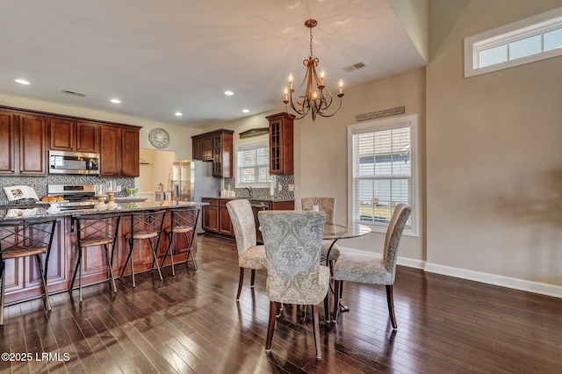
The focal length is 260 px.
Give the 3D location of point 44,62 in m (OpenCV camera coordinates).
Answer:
(-3.24, -1.70, 3.51)

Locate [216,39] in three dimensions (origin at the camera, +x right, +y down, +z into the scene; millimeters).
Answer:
(-751, -1721, 2982)

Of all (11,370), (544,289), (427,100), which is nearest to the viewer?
(11,370)

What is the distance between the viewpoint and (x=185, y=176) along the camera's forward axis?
6.76 metres

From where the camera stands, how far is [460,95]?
345cm

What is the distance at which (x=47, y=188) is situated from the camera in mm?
5227

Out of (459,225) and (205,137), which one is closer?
(459,225)

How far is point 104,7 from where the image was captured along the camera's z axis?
7.97 feet

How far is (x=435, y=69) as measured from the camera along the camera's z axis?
3639 millimetres

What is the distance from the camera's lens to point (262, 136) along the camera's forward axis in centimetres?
618

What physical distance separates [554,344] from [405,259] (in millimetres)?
1991

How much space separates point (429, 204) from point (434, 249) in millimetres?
643

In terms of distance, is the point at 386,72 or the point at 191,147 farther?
the point at 191,147

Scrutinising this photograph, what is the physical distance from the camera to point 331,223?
3.21 meters

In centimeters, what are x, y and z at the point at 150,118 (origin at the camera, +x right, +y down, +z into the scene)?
(-336, -175, 660)

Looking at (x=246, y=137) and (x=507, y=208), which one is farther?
(x=246, y=137)

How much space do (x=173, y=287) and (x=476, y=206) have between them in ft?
13.2

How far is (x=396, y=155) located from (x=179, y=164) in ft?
17.7

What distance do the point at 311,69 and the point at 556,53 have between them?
273 cm

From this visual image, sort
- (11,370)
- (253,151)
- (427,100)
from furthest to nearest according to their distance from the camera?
(253,151) > (427,100) > (11,370)

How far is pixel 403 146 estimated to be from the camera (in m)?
4.02

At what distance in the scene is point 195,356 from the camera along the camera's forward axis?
6.21ft

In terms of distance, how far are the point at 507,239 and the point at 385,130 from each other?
84.9 inches
